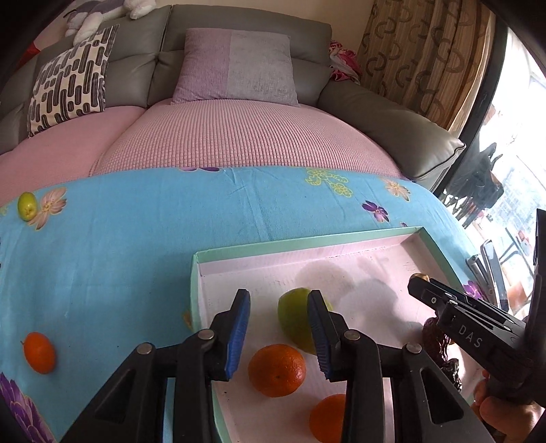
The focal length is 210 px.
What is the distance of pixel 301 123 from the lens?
1.504 ft

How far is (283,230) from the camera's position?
22.1 cm

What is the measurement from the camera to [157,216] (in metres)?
0.195

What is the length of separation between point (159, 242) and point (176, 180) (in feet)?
0.333

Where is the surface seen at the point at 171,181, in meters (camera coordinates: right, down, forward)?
(-0.133, -0.075, 0.234)

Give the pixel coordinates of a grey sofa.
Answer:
(244,17)

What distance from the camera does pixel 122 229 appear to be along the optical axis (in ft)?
0.569

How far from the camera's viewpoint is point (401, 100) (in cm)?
70.6

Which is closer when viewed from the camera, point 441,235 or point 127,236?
point 127,236

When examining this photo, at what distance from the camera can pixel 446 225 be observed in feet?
1.106

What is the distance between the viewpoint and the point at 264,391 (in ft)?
0.339

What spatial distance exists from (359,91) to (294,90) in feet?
1.021

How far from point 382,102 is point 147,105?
2.918 feet

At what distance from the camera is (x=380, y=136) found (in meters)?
0.542

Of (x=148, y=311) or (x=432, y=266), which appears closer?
(x=148, y=311)

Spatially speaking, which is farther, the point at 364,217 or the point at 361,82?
the point at 361,82

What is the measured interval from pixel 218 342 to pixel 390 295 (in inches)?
7.39

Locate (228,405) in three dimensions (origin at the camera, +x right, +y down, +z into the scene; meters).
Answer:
(-0.032, 0.110, 0.105)

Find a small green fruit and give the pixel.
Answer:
(27, 205)

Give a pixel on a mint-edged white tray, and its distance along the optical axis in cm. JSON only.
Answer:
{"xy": [195, 290], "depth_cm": 12.9}
